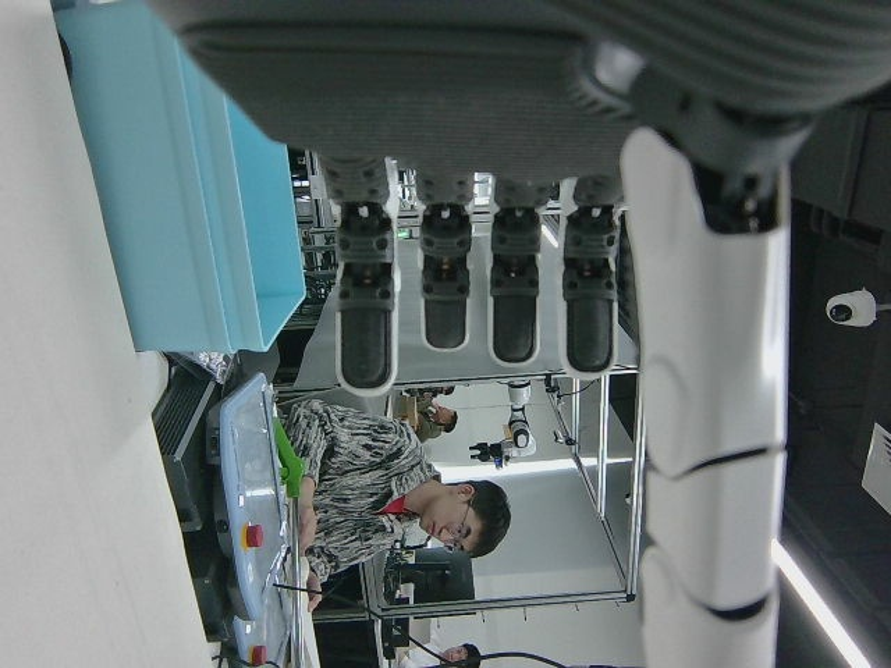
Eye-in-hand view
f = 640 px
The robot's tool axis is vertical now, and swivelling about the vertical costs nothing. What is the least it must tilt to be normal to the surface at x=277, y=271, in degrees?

86°

